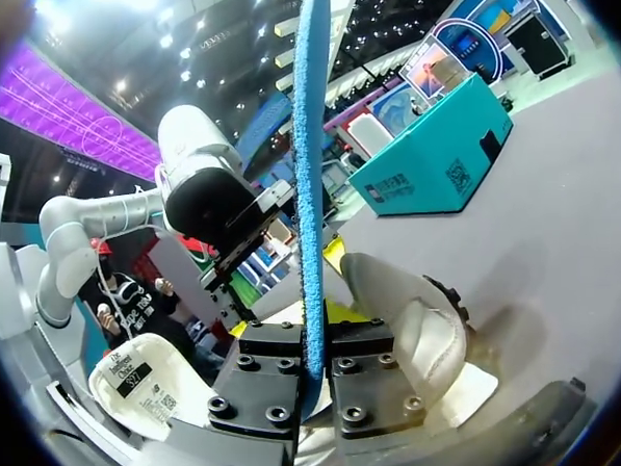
Give me the range from the camera to the insole at (311, 189).
6.5 cm.
Work out how far the insole at (311, 189) is from the surface at (475, 291).
18.5 cm.
Depth of the surface at (313, 89) from the viewer?
5.7 cm.
I'm trying to figure out how much farther back the surface at (176, 96) is than the surface at (427, 181). Any idea?
417.5 cm.
How far is the surface at (475, 291) from me, looking through this camera?
15.3 cm.
Identify the one closer to the camera: the surface at (407, 191) or the surface at (449, 248).
The surface at (449, 248).
